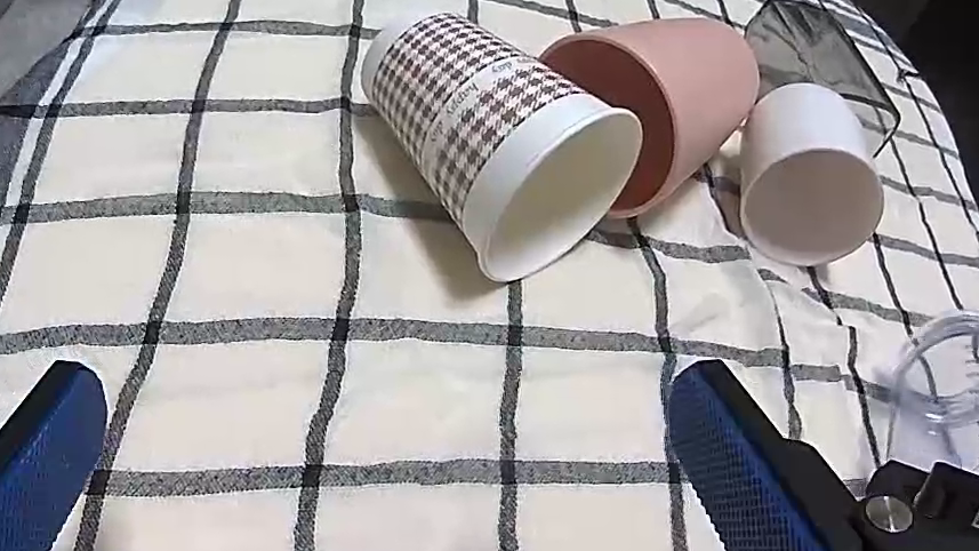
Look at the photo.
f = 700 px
Would a gripper moving from the pink cup at pixel 671,93 to the houndstooth paper cup at pixel 494,138 need to go rightward in the frame?
(A) no
(B) yes
(A) no

Would the centre of the photo get closer to the white cup at pixel 813,178 if the white cup at pixel 813,178 were nudged slightly leftward?
(A) no
(B) yes
(B) yes

